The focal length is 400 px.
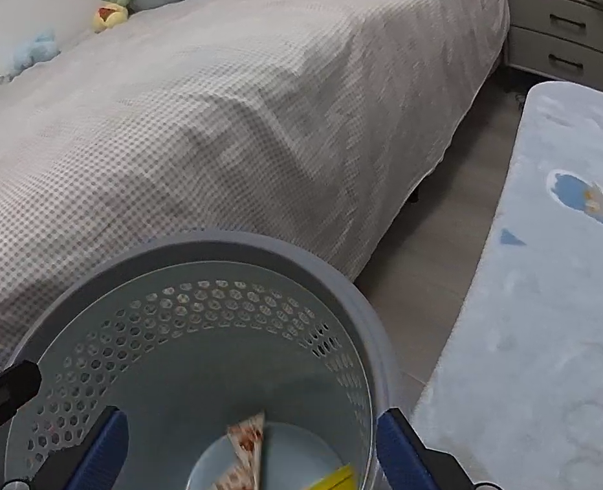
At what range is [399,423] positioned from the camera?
0.102 metres

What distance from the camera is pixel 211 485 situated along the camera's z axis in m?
0.361

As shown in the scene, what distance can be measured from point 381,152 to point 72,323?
0.509 metres

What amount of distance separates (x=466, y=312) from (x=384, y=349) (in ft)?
0.205

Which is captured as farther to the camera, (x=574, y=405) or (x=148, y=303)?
(x=148, y=303)

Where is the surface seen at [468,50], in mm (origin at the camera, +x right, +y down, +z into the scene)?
(408, -480, 819)

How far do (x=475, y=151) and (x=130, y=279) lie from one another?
102.4cm

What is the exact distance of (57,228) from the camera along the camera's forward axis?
0.273m

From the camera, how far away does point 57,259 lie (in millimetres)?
270

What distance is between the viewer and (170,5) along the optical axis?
3.874 ft

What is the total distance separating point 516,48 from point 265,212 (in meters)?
1.261

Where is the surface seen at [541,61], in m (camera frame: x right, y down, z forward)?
(0.851, -0.674, 1.107)

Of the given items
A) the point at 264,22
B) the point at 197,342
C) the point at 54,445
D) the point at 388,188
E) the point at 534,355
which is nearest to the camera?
the point at 534,355

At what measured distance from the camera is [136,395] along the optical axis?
312 millimetres

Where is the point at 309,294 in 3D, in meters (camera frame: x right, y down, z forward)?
(0.005, 0.029, 0.231)

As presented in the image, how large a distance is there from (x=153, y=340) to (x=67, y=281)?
8.7 centimetres

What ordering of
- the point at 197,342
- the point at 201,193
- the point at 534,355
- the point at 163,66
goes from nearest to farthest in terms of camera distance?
1. the point at 534,355
2. the point at 197,342
3. the point at 201,193
4. the point at 163,66

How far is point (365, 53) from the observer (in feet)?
1.689

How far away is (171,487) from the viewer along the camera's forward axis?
351mm

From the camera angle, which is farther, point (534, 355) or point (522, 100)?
point (522, 100)

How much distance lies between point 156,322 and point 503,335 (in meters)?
0.249

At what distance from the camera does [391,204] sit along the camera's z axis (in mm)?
708

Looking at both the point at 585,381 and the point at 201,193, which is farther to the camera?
the point at 201,193
